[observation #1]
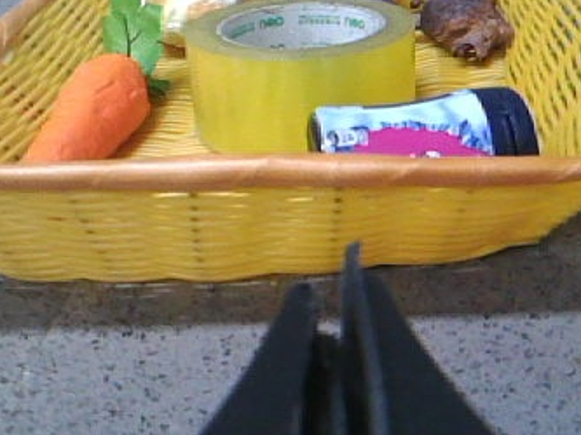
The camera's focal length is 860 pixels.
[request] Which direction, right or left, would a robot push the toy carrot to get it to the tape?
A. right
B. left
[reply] A
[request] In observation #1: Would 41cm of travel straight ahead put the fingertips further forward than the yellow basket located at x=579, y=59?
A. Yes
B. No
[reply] A
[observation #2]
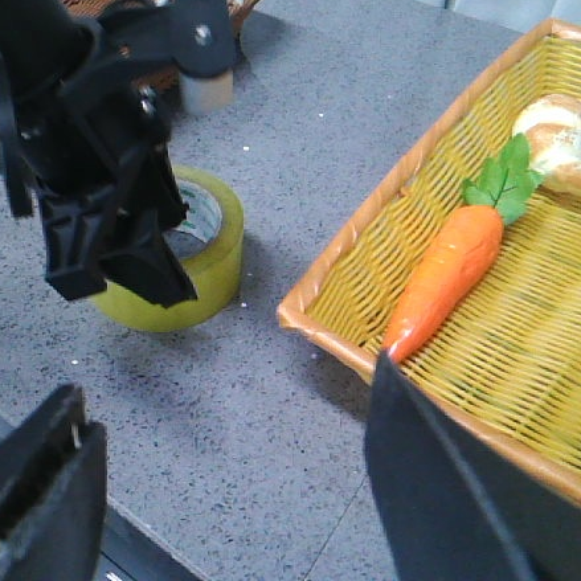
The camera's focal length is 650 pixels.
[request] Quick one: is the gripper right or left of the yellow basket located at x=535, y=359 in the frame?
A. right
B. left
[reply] B
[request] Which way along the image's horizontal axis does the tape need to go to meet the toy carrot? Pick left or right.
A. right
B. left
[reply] A
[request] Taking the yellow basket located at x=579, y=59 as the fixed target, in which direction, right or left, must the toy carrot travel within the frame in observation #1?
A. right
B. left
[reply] A
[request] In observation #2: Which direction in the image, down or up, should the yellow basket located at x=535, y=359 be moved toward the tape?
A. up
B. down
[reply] A
